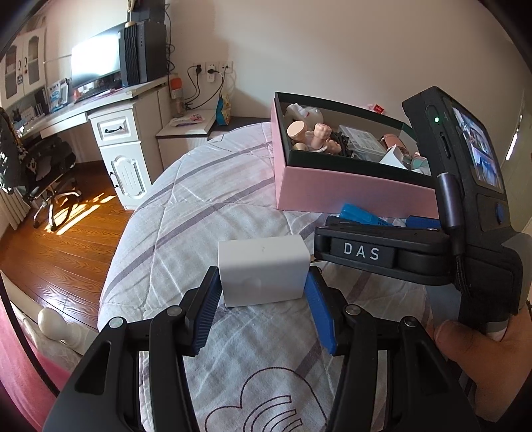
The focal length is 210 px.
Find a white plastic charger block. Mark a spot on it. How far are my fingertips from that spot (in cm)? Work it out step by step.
Where the fingertips would meet: pixel (260, 272), depth ≈ 13.1 cm
White plastic charger block: pixel (259, 270), depth ≈ 10.0 cm
Forward = object depth - fingertip depth = 10.0 - 13.1 = -3.1 cm
Right of the fingertips ≈ -0.1 cm
Down from the fingertips ≈ -0.9 cm
Distance = √(forward² + right² + down²) = √((-3.1)² + (-0.1)² + (-0.9)²) = 3.2 cm
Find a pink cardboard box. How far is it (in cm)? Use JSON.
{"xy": [324, 182], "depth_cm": 15.9}
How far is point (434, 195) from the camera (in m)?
0.16
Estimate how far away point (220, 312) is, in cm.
11.1
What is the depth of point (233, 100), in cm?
116.0
